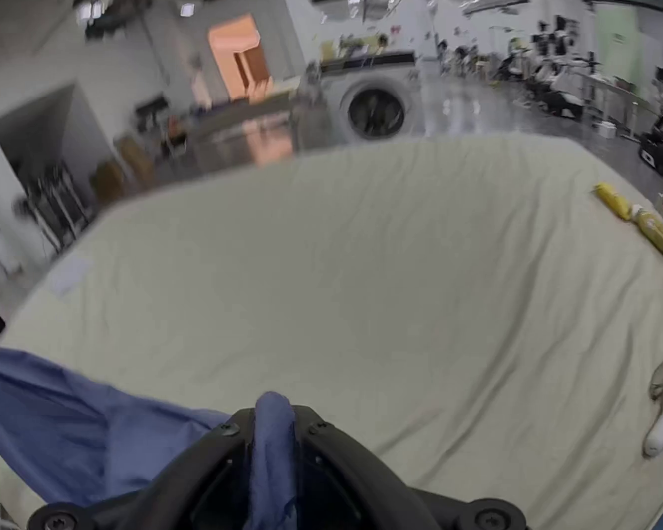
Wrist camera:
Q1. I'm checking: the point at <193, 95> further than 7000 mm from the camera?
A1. Nope.

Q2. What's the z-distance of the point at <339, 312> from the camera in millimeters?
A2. About 377 mm.

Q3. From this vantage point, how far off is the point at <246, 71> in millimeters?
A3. I'd say 5400 mm.

